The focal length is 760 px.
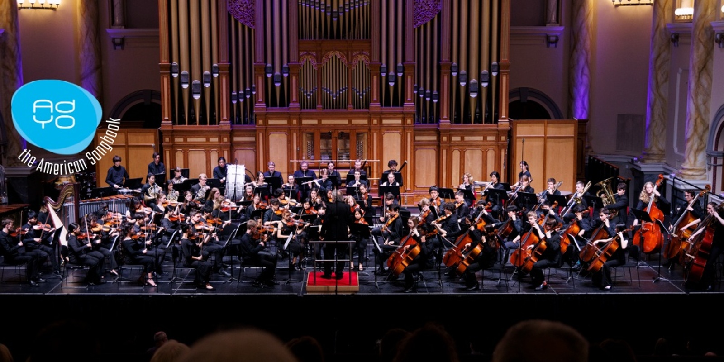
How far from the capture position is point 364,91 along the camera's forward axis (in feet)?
53.9

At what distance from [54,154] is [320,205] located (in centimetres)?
831

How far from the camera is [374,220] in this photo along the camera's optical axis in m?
13.4

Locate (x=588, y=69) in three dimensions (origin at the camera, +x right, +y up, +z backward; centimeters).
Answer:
(533, 262, -1795)

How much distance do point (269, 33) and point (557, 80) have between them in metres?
7.42

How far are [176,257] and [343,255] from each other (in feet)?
8.40

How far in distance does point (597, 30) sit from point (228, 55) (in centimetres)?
851

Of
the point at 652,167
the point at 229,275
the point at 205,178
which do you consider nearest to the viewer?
the point at 229,275

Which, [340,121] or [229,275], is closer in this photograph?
[229,275]

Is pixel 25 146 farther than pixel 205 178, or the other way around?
pixel 25 146

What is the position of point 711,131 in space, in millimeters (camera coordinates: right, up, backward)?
(6424, 902, -13984)

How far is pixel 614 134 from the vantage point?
17969 millimetres

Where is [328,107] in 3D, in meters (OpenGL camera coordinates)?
(-0.72, 1.60, -16.53)

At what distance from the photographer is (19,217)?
1411 centimetres

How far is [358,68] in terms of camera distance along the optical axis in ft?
53.4

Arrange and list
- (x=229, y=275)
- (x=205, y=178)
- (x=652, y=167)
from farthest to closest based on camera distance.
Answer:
(x=652, y=167) → (x=205, y=178) → (x=229, y=275)

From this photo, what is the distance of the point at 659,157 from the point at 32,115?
13.0 metres

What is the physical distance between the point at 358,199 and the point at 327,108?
4.33 m

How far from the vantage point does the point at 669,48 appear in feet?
52.5

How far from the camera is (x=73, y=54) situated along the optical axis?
17609 mm

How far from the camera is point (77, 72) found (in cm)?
1766

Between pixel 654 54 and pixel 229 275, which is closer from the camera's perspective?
pixel 229 275

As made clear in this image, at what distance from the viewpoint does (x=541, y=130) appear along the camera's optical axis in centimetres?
1669
